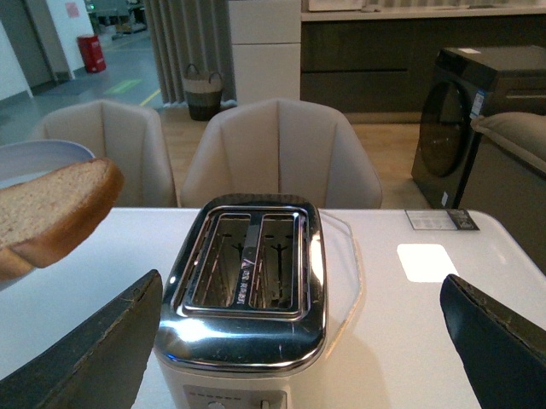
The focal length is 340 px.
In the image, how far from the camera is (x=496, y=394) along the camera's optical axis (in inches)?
3.11

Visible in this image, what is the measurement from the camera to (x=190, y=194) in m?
0.815

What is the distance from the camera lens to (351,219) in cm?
73.0

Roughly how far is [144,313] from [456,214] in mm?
777

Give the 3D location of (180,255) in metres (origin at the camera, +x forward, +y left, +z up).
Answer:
(0.362, 0.099, -0.050)

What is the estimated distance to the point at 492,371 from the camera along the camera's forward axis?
80mm

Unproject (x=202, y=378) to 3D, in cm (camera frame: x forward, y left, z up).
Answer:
(26.5, 5.5, -13.4)

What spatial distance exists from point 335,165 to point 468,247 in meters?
0.364

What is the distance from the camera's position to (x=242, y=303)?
0.301 m

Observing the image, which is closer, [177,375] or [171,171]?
[177,375]

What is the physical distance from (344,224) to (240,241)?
1.151 ft

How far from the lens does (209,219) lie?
0.413 m

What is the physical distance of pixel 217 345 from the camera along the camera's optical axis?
26.8 centimetres

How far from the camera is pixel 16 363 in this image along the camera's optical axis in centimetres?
45.4

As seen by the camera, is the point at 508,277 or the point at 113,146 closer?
the point at 508,277

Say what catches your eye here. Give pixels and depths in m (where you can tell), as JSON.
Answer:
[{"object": "toaster", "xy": [247, 280], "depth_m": 0.327}, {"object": "dark appliance", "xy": [465, 110]}, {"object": "bread", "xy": [50, 213]}]

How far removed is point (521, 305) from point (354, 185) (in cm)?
42.2
